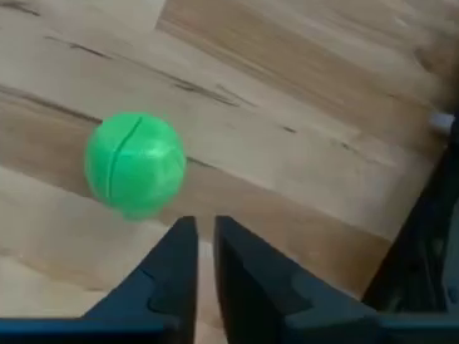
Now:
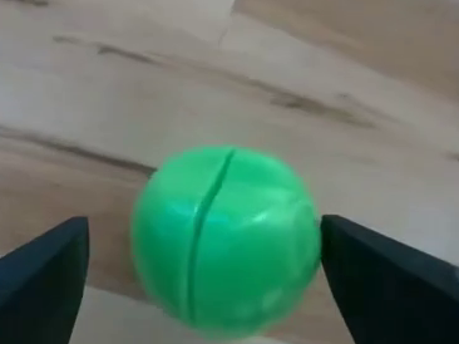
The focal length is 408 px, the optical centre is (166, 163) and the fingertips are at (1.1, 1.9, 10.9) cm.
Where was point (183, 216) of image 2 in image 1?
[109, 150]
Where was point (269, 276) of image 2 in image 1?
[147, 182]
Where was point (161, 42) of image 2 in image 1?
[110, 44]
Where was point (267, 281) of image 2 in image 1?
[146, 185]
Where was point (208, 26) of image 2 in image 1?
[140, 37]
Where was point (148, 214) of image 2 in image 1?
[94, 148]
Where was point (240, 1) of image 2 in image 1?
[160, 23]
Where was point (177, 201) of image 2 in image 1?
[108, 142]
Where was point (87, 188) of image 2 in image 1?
[58, 129]
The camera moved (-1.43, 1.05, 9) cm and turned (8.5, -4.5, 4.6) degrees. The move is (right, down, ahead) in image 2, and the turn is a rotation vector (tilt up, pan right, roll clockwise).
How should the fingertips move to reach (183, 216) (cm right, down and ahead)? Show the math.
Match in image 1: (109, 150)
Lens distortion: small
Corrected for the turn = (109, 150) rotated by (-8.5, 4.5, -4.6) degrees = (143, 214)
Shift in x = 143 − 183 = -40 px
Pixels from centre = 143 − 166 = -23 px
Depth = (focal length × move right − pixels from centre × move ahead) / shift = (408 × (-1.43) − (-23) × 9) / (-40) = (-583.44 − (-207)) / (-40) = -376.44 / (-40) = 9.4 cm
Right of the camera = (x − centre x) × depth / focal length = (183 − 166) × 9.4 / 408 = 0.4 cm
Down from the camera = (y − centre y) × depth / focal length = (216 − 163) × 9.4 / 408 = 1.2 cm
From the fingertips = (right, down, depth) − fingertips = (0.4, 1.2, 9.4) − (1.1, 1.9, 10.9) = (-0.7, -0.7, -1.5) cm
Between the fingers? maybe
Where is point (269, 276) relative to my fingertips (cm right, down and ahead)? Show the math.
Match in image 1: (147, 182)
Lens distortion: small
Corrected for the turn = (147, 182) rotated by (-8.5, 4.5, -4.6) degrees = (183, 244)
Shift in x = 183 − 269 = -86 px
Pixels from centre = 183 − 166 = 17 px
Depth = (focal length × move right − pixels from centre × move ahead) / shift = (408 × (-1.43) − 17 × 9) / (-86) = (-583.44 − 153) / (-86) = -736.44 / (-86) = 8.6 cm
Right of the camera = (x − centre x) × depth / focal length = (269 − 166) × 8.6 / 408 = 2.2 cm
Down from the camera = (y − centre y) × depth / focal length = (276 − 163) × 8.6 / 408 = 2.4 cm
From the fingertips = (right, down, depth) − fingertips = (2.2, 2.4, 8.6) − (1.1, 1.9, 10.9) = (1.1, 0.5, -2.3) cm
Between the fingers? yes
